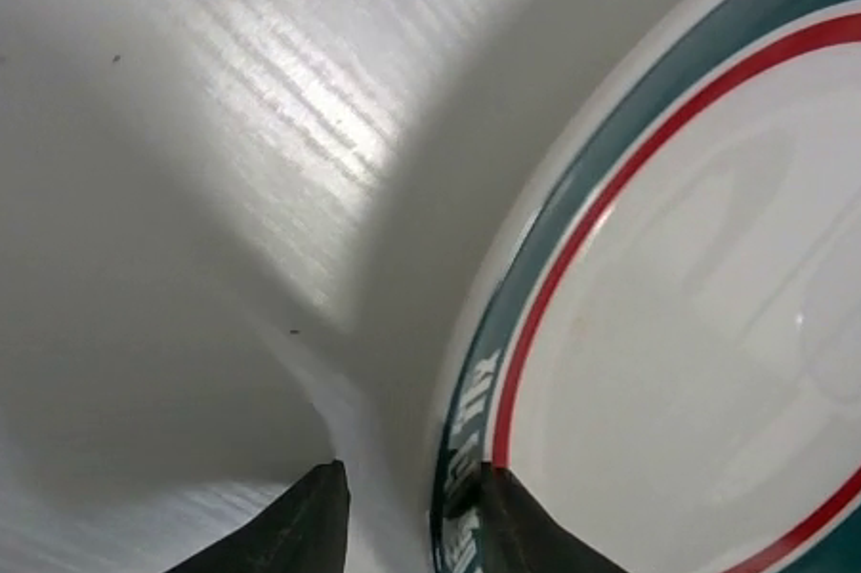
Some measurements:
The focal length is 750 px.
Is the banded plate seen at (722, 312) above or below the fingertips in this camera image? Above.
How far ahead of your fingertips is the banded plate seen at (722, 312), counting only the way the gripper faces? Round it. ~3 cm.
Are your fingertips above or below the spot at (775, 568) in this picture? Above.
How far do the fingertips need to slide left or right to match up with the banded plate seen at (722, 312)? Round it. Right: 7 cm.
